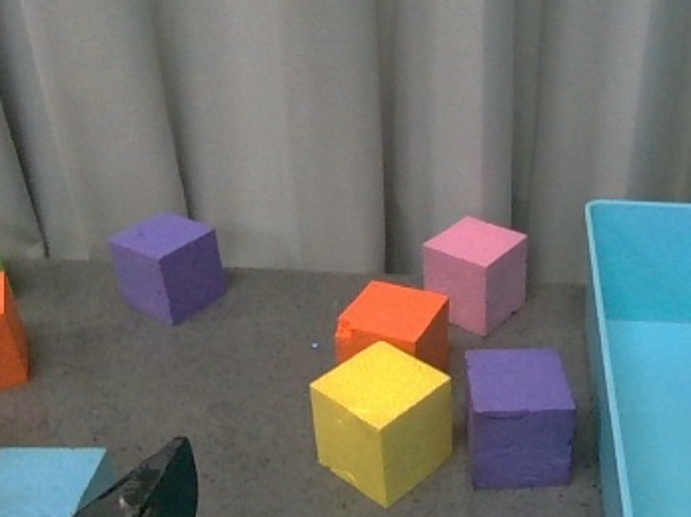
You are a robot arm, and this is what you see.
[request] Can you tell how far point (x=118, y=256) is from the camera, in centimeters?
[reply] 66.1 centimeters
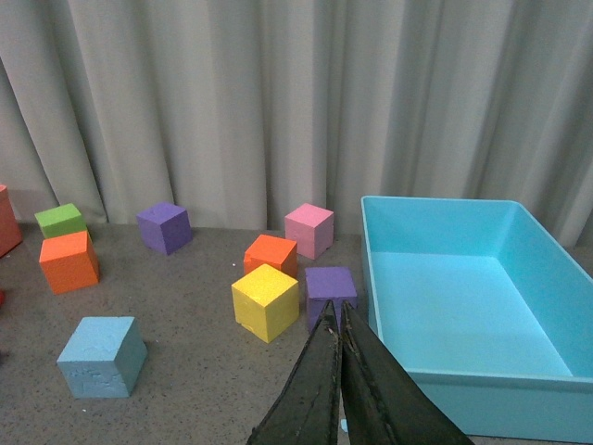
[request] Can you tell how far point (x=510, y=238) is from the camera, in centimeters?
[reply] 56.9 centimeters
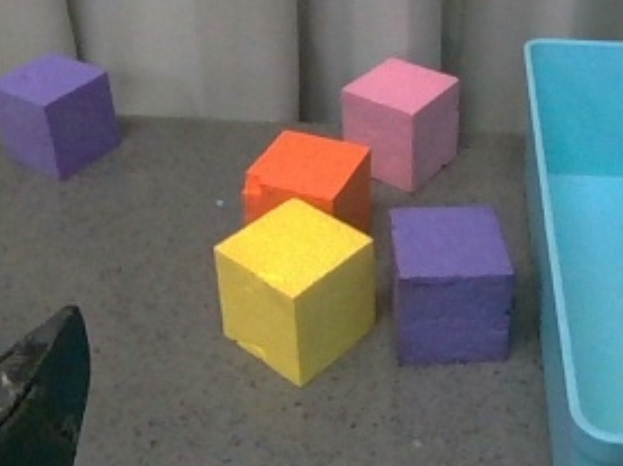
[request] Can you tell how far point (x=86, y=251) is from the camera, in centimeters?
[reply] 57.8 centimeters
